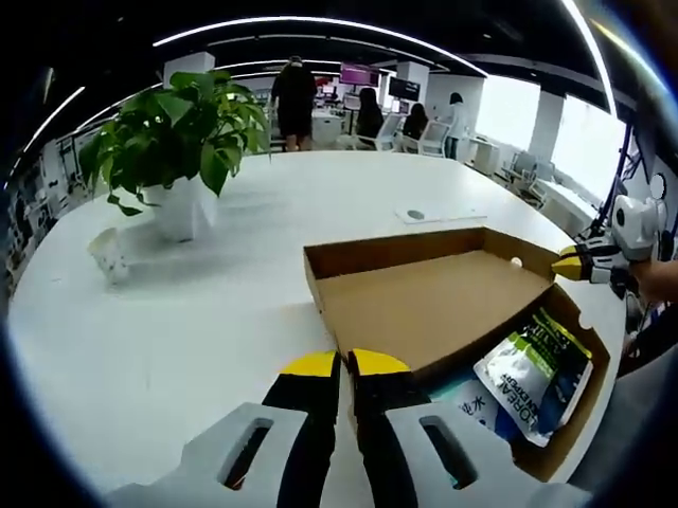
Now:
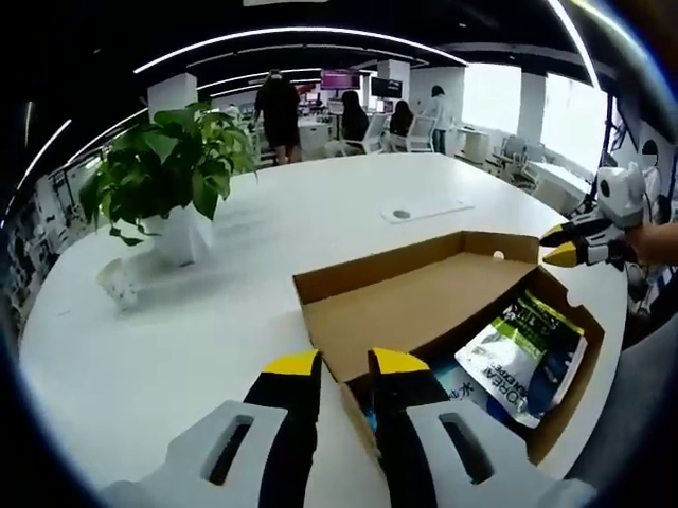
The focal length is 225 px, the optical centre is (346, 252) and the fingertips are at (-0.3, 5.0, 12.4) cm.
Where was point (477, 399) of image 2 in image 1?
[486, 413]
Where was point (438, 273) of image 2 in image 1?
[455, 269]
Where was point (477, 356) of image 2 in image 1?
[494, 369]
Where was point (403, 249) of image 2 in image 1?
[421, 235]
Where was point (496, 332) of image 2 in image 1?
[512, 347]
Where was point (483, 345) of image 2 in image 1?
[500, 358]
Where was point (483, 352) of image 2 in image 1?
[500, 366]
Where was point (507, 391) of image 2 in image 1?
[521, 409]
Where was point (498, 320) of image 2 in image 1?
[515, 334]
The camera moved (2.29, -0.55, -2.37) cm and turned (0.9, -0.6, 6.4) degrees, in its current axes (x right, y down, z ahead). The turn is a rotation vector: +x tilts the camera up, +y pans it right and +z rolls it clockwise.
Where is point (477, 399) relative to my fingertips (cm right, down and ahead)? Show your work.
In image 1: (486, 413)
Lens distortion: too large to triangulate
Estimated depth ≈ 15.9 cm
Right of the camera ≈ 13.0 cm
Down from the camera ≈ 14.7 cm
Offset = (right, down, depth) - fingertips = (13.0, 14.7, 15.9) - (-0.3, 5.0, 12.4) = (13.3, 9.7, 3.5) cm
Is that point where the fingertips would close? no
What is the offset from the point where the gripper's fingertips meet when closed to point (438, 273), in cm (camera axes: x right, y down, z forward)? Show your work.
In image 1: (455, 269)
Lens distortion: too large to triangulate
Estimated depth ≈ 29.7 cm
Right of the camera ≈ 12.9 cm
Down from the camera ≈ 3.0 cm
Offset = (right, down, depth) - fingertips = (12.9, 3.0, 29.7) - (-0.3, 5.0, 12.4) = (13.2, -2.0, 17.3) cm
Is that point where the fingertips would close? no
